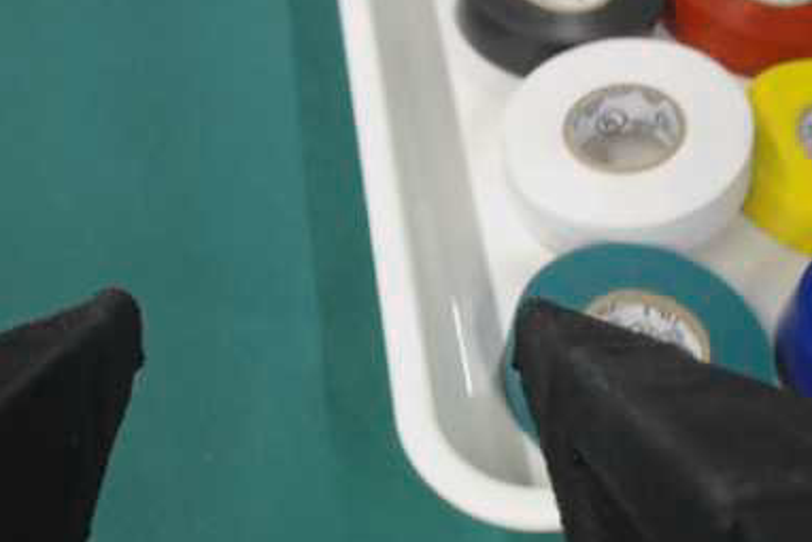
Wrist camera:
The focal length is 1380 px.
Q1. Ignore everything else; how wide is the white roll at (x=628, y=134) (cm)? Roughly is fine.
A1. about 7 cm

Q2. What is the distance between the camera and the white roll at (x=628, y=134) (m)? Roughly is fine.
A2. about 0.44 m

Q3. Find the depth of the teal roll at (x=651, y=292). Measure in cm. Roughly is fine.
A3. about 39 cm

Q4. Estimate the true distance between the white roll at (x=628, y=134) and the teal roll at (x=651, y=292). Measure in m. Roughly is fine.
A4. about 0.07 m

